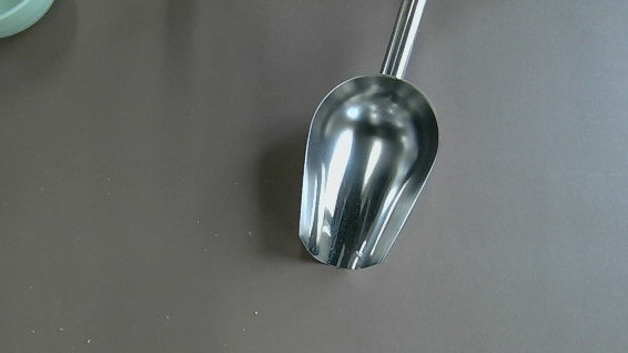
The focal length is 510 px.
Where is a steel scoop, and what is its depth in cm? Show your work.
Position in the image: (368, 183)
Edge pixels: (320, 103), (437, 123)
Size in the image = √((437 − 320)² + (123 − 103)²) = 119 px
Real size ≈ 8.7 cm
Distance from the camera = focal length × real size / size in the image = 510 × 8.7 / 119 = 37.3 cm
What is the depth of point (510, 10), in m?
0.438
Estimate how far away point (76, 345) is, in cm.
40.4
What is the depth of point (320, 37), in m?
0.438
